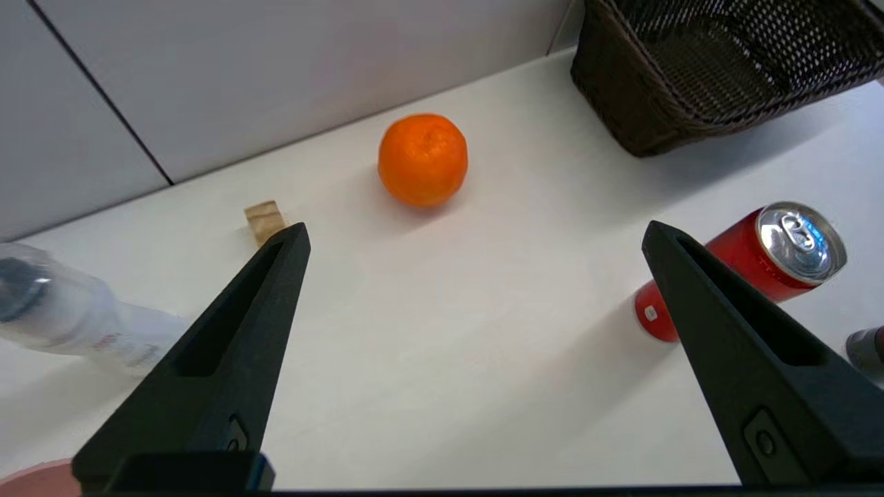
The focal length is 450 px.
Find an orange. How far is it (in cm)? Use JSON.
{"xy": [423, 159], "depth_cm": 34.4}
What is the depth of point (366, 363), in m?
0.34
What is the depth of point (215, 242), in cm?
36.2
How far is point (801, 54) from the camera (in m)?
0.49
